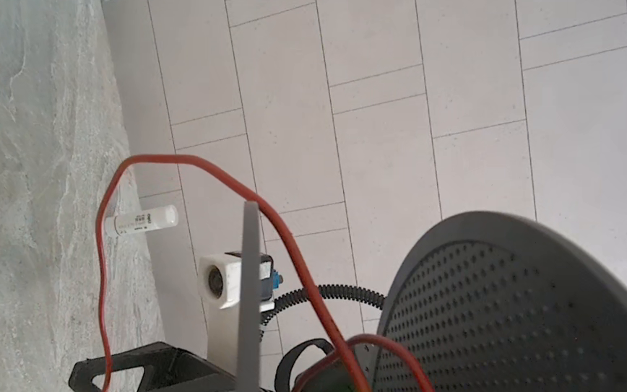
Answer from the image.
### How far is it from the surface at (610, 194) over to the surface at (593, 354)? Use centimeters.
73.4

### How much farther from the camera is the surface at (248, 8) than the surface at (593, 354)? Use centimeters.
65.5

### Please tell me the depth of the surface at (323, 106) as seen from the camera. Use centimeters.
75.2

### Could you estimate how far the surface at (391, 201) is from the camera? Use centimeters.
75.8

### The surface at (88, 110) closer than the surface at (610, 194)?
Yes

### Estimate depth: the surface at (359, 34). Use centimeters.
74.2

### Estimate the distance that separates the surface at (359, 34) and the surface at (248, 8). Use centimeters.
17.0

